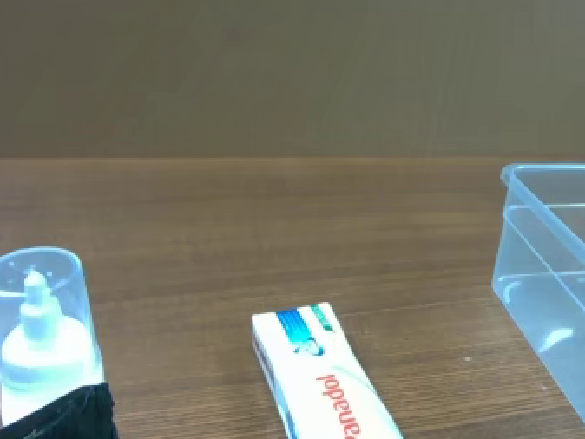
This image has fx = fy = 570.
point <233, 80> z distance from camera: 58.3 cm.
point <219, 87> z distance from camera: 58.5 cm.
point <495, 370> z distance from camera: 34.8 cm.
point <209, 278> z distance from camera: 43.5 cm.
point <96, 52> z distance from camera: 55.7 cm.
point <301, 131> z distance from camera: 61.8 cm.
